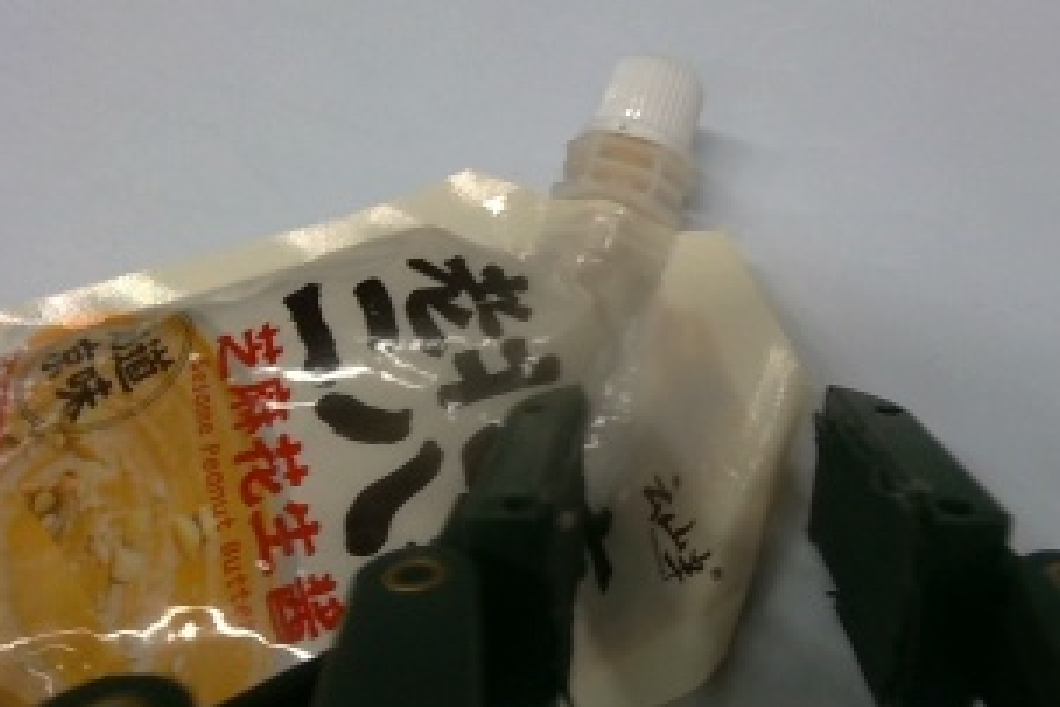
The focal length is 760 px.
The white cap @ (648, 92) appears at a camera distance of 13 centimetres.
